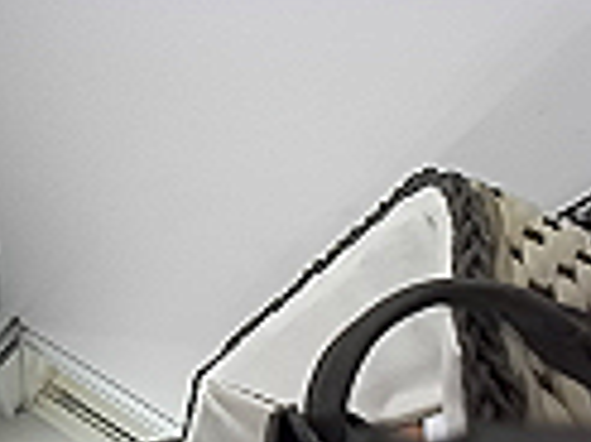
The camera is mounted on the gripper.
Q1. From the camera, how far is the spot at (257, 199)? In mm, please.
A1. 618 mm

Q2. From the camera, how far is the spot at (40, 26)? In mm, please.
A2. 550 mm

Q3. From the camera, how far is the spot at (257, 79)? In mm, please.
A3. 501 mm

